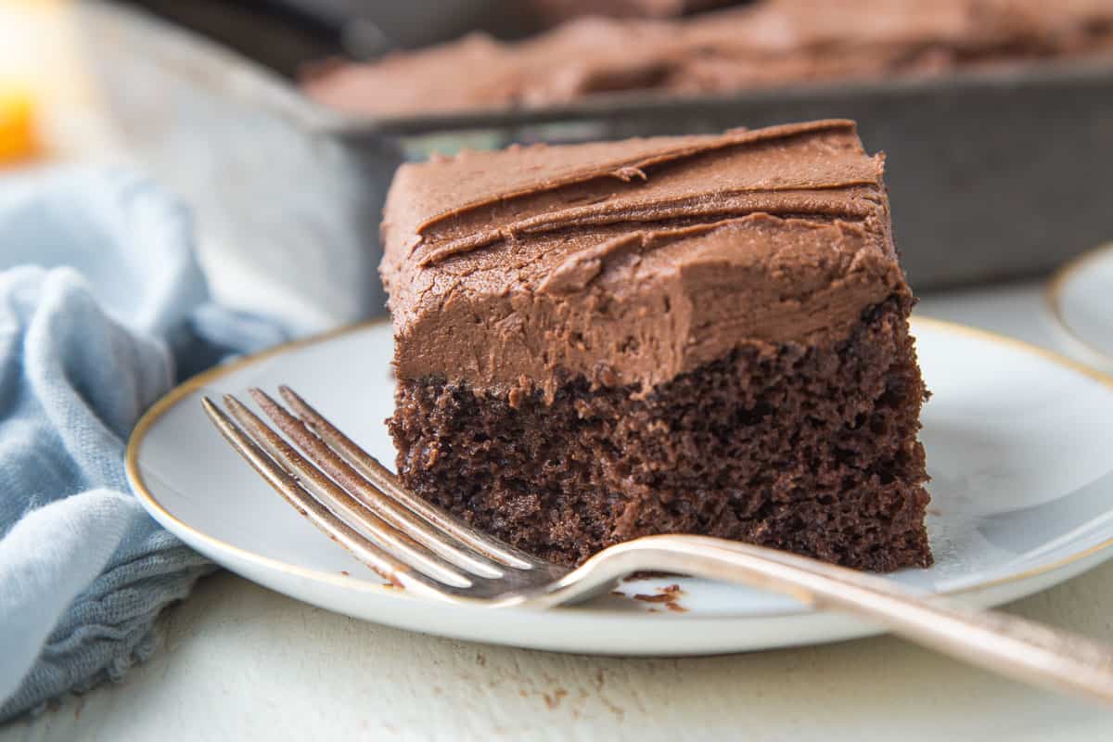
### What does the slice of chocolate cake measure across? Round it.
7 centimeters.

### If I'm looking through this camera, how far away is the slice of chocolate cake? Round it.
24 centimeters.

